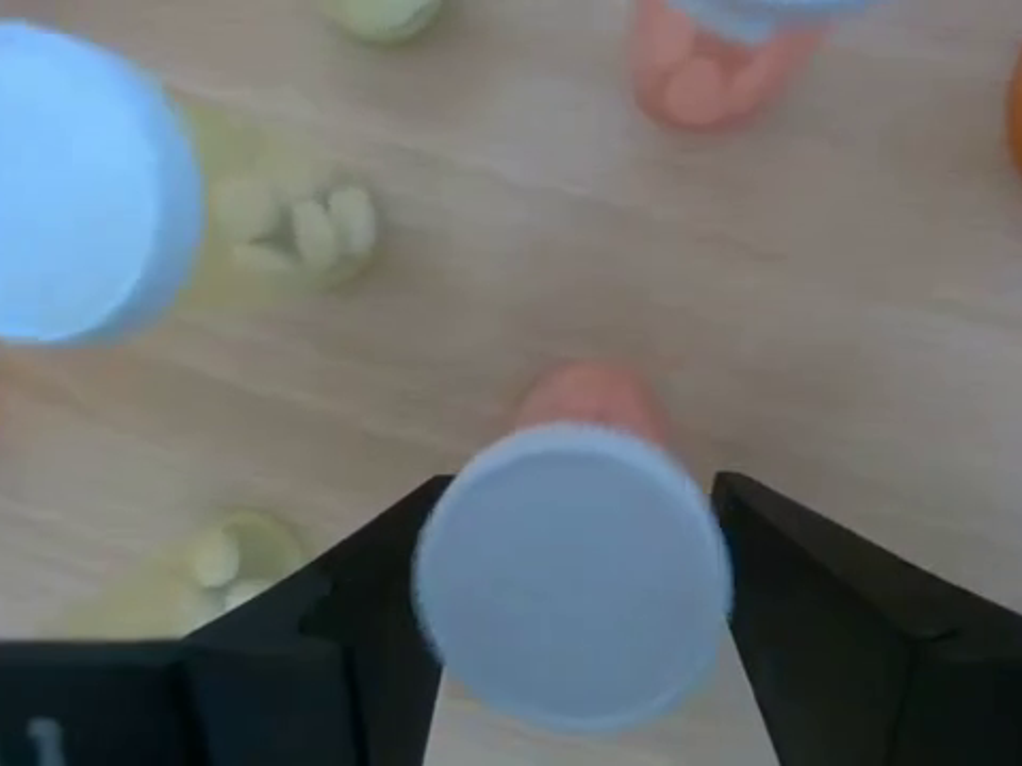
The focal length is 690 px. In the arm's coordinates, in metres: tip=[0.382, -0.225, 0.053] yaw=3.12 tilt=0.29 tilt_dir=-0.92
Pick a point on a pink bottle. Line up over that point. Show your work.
Pink bottle: pixel (573, 573)
Spot straight below the gripper: (589, 504)
Gap right in the picture ~ 0.002 m
Gap up in the picture ~ 0.006 m (as if seen from straight overhead; perspective puts the point's pixel below the landing spot)
Picture right, in the arm's axes = (cos(yaw), sin(yaw)) = (cos(3.12), sin(3.12)) = (-1.000, 0.022)
Picture up, in the arm's axes = (-sin(yaw), cos(yaw)) = (-0.022, -1.000)
Move = gap right * picture right + gap up * picture up = 0.002 * (-1.000, 0.022) + 0.006 * (-0.022, -1.000) = (-0.002, -0.006) m
Target = tip + move = (0.382, -0.225) + (-0.002, -0.006) = (0.380, -0.231) m
Distance to move = sqrt((-0.002)**2 + (-0.006)**2) = 0.006 m
Lined up to begin with (within 0.02 m)? 0.006 < 0.02, so yes
